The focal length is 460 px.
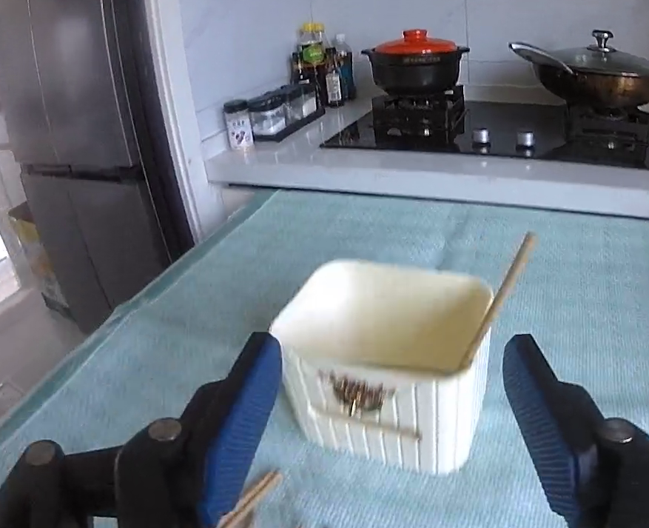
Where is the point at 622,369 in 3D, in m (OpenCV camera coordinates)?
(0.309, 0.121, 0.398)

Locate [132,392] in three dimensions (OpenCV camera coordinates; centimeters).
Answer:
(-23.1, 15.4, 49.3)

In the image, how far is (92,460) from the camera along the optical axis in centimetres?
7.7

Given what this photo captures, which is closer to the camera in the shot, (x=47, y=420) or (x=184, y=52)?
(x=47, y=420)

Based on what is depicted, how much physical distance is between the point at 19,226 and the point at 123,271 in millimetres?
917

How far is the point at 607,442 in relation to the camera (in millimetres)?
67

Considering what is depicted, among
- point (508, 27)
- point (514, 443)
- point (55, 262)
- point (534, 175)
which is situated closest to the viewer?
point (514, 443)

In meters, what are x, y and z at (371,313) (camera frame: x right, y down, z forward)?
(0.045, 0.048, 0.432)

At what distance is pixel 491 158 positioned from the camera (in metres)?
0.78

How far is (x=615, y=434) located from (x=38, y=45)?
4.804 ft

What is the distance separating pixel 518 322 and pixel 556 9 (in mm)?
943

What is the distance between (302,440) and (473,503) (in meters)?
0.17

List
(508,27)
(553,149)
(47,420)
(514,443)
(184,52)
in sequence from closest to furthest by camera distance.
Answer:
(514,443)
(47,420)
(553,149)
(184,52)
(508,27)

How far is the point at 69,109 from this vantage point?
1.07 metres

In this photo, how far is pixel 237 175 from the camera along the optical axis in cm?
96.6

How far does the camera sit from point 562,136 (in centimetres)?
83.8

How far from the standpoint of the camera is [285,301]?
1.987 feet

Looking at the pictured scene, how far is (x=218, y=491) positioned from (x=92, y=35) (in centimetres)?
113.6

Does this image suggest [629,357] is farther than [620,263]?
No

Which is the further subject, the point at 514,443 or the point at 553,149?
the point at 553,149

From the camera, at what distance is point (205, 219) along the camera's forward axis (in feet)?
3.37

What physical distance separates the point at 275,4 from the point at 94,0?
50.4 centimetres

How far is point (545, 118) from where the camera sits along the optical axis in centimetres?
95.9
